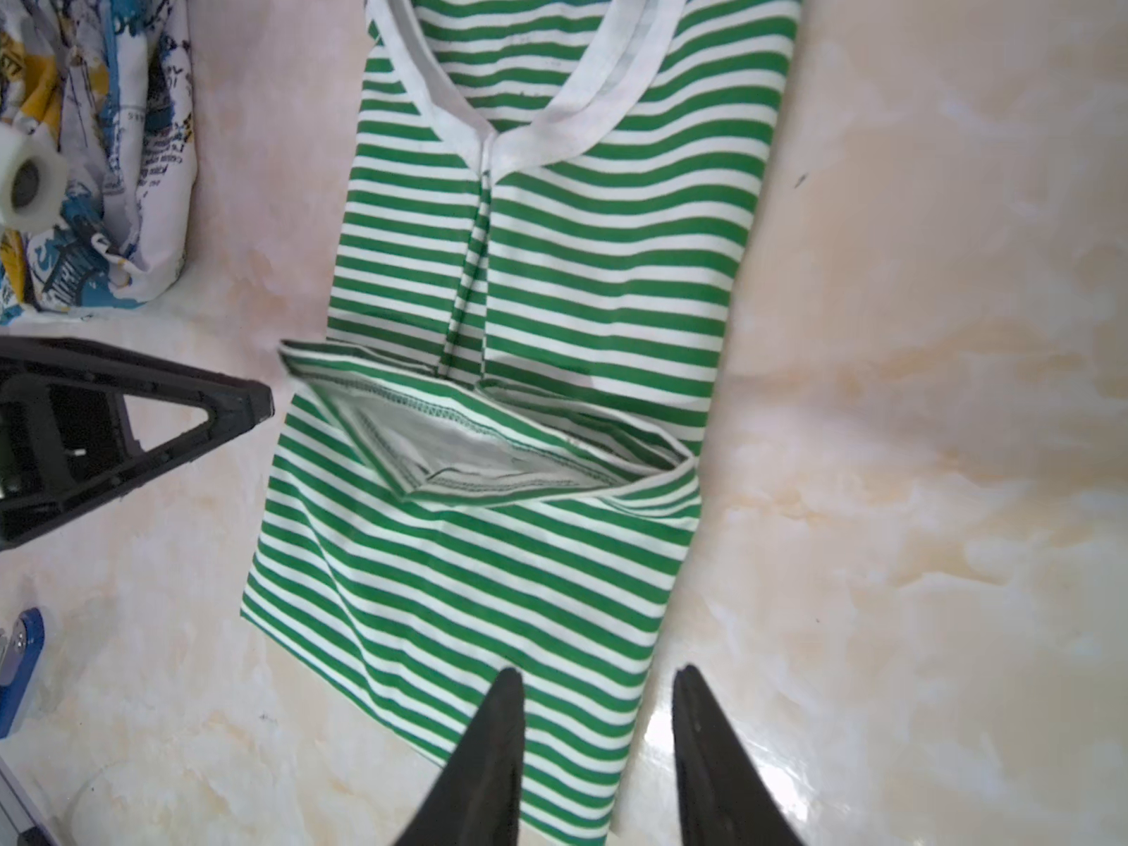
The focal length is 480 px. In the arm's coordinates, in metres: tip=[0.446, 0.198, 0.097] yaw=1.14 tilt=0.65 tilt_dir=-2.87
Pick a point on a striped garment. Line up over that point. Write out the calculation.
Striped garment: at (481, 515)
Where the gripper would land: (690, 572)
Offset right in the image: about -0.078 m
Offset up in the image: about 0.017 m
Image right, in the arm's axes = (cos(yaw), sin(yaw)) = (cos(1.14), sin(1.14)) = (0.418, 0.909)
Image up, in the arm's axes = (-sin(yaw), cos(yaw)) = (-0.909, 0.418)
Move = offset right * image right + offset up * image up = -0.078 * (0.418, 0.909) + 0.017 * (-0.909, 0.418) = (-0.048, -0.064) m
Target = tip + move = (0.446, 0.198) + (-0.048, -0.064) = (0.398, 0.134) m
Length of the move = sqrt((-0.048)^2 + (-0.064)^2) = 0.080 m
Lined up already (within 0.02 m)? 0.080 >= 0.02, so no
